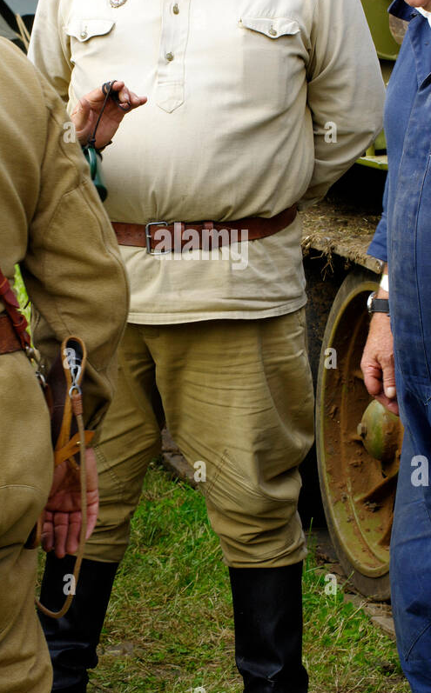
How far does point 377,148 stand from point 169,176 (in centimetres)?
106

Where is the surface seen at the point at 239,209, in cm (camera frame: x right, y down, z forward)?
(5, -30, 314)

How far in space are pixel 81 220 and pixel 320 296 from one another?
82.6 inches

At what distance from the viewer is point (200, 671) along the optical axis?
12.5ft

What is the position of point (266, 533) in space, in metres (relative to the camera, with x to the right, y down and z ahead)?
(0.12, 0.43, 3.33)

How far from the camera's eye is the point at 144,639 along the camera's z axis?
4.02m

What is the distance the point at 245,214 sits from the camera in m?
3.15

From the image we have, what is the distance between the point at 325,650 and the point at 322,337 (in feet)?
3.33

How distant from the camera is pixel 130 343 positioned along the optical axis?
10.9ft

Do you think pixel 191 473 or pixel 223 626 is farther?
pixel 191 473

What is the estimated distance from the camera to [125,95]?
2.92 meters

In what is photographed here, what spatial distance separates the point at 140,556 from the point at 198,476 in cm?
126

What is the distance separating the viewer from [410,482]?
2804mm

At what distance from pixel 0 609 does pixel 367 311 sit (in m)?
2.05

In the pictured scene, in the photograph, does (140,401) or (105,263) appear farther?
(140,401)

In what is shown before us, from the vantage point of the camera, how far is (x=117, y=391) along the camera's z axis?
3.36 m

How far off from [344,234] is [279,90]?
1064 millimetres

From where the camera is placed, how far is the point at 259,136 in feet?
10.2

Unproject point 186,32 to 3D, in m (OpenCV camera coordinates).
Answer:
(-0.06, -0.69, 3.14)

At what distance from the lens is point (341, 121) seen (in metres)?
3.30

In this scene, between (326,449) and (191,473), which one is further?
(191,473)

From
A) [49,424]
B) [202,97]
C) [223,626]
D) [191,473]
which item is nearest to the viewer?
[49,424]

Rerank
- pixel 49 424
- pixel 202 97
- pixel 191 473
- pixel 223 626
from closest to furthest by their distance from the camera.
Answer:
1. pixel 49 424
2. pixel 202 97
3. pixel 223 626
4. pixel 191 473
